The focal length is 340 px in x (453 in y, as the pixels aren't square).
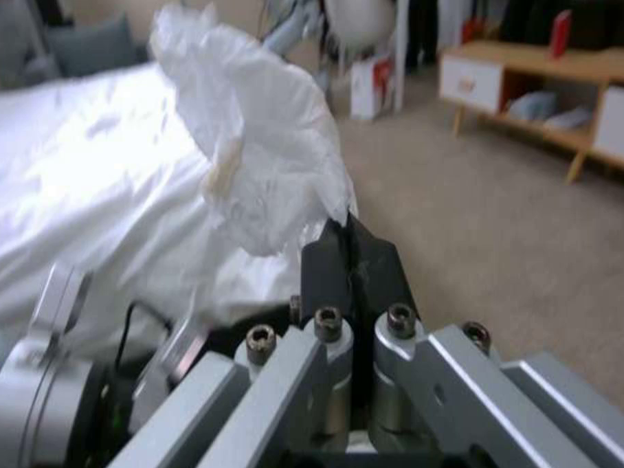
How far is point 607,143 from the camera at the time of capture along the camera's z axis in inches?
51.13

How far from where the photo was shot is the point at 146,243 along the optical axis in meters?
0.513

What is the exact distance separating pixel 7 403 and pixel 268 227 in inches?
11.05

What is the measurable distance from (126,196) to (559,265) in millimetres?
1274

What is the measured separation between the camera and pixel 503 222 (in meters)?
1.334

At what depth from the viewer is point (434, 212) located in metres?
1.451

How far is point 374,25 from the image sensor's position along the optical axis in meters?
2.298

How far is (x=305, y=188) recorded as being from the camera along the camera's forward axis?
5.40 inches

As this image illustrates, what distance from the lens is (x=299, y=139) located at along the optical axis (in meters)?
0.139

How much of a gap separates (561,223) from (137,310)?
1454mm

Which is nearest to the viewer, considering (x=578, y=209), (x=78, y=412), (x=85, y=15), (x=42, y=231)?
(x=78, y=412)

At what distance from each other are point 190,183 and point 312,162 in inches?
16.98

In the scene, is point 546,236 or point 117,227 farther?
point 546,236

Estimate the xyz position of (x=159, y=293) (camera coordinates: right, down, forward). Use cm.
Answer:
(-23.6, 6.9, 51.6)

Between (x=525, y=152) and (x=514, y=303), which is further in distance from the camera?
(x=525, y=152)

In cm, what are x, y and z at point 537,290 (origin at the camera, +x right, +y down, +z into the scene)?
(71.0, 13.4, 104.3)

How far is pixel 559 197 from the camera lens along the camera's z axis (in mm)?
1409

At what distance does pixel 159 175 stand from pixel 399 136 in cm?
185.5

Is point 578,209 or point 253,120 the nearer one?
point 253,120

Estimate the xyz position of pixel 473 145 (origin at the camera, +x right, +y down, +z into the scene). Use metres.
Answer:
(0.927, -0.382, 1.909)

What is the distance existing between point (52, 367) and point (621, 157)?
173.5 cm

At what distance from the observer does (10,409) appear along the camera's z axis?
0.268 meters

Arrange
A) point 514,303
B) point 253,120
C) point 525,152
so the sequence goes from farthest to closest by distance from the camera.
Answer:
point 525,152 > point 514,303 > point 253,120
